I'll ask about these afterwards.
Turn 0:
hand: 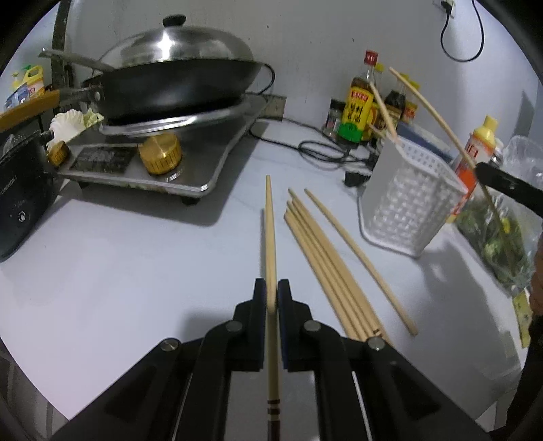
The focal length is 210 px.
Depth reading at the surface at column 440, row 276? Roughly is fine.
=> 21cm
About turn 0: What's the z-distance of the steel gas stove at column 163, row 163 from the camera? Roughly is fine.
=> 16cm
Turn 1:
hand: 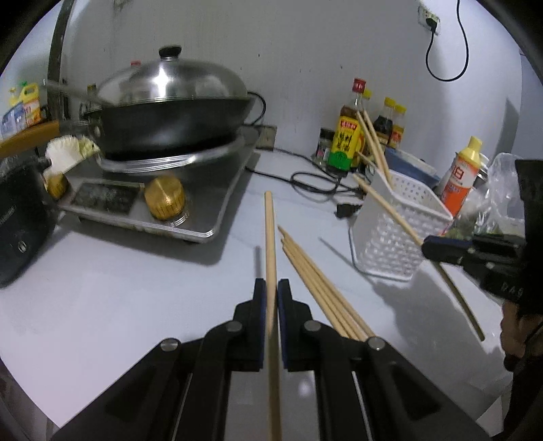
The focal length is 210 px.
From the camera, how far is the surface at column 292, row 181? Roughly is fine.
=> 42cm
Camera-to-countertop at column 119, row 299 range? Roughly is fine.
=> 18cm
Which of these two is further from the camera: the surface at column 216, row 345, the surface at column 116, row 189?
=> The surface at column 116, row 189
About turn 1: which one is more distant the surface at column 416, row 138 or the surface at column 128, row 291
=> The surface at column 416, row 138
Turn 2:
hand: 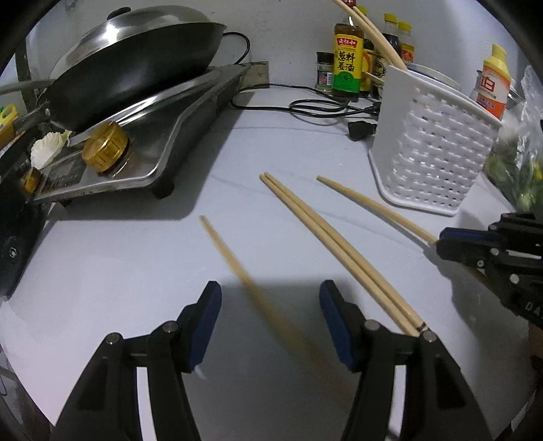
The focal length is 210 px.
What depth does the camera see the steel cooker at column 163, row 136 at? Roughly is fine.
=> 13cm
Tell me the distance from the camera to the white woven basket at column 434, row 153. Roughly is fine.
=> 11cm
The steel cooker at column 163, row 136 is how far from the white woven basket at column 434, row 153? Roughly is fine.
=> 21cm
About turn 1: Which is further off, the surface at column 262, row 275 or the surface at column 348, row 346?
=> The surface at column 262, row 275
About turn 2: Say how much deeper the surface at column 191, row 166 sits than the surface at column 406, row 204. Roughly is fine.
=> 7cm
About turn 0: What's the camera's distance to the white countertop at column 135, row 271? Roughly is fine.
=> 17cm
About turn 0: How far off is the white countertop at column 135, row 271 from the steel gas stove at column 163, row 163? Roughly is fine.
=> 11cm
